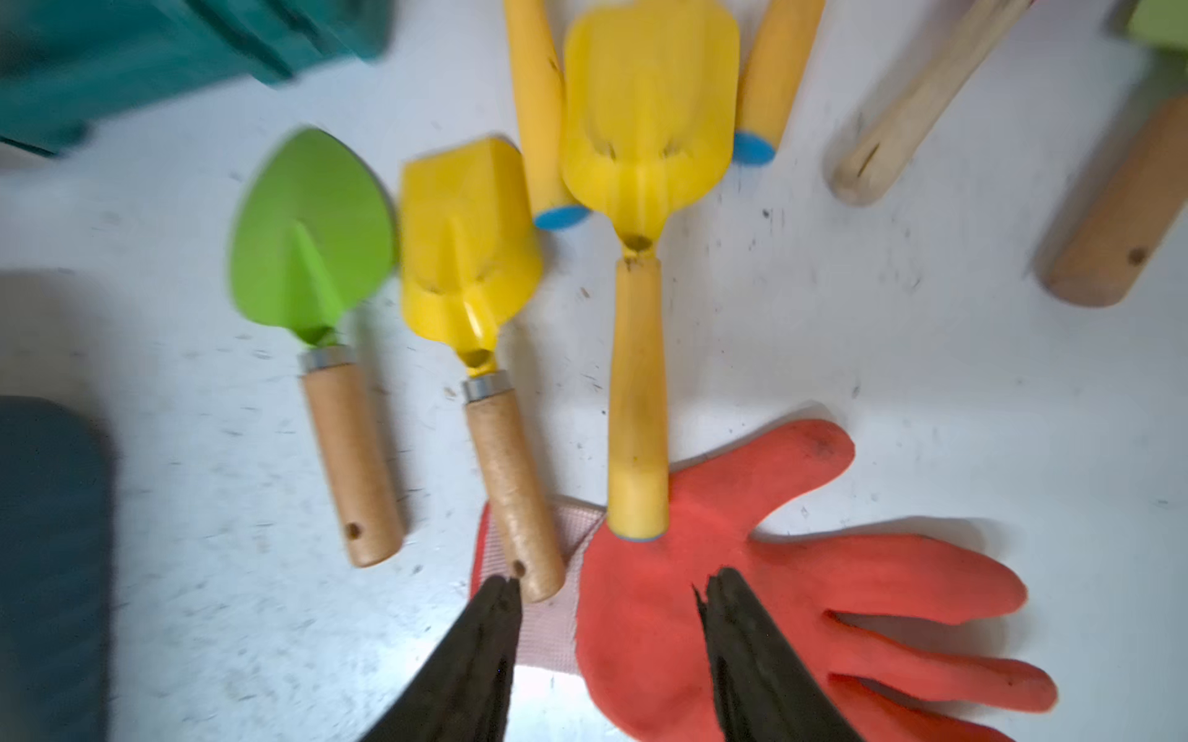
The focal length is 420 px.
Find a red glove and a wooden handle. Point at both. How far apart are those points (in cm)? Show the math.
Red glove: at (880, 575), depth ≈ 16.9 cm
Wooden handle: at (872, 166), depth ≈ 17.0 cm
Difference across the image ≈ 15.6 cm
Depth difference = 17.0 − 16.9 = 0.1 cm
Distance = √(difference across the image² + depth difference²) = √(15.6² + 0.1²) = 15.6 cm
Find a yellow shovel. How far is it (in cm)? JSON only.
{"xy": [472, 266], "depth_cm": 17.5}
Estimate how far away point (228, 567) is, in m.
0.201
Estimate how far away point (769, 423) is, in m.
0.187
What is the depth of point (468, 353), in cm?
17.5
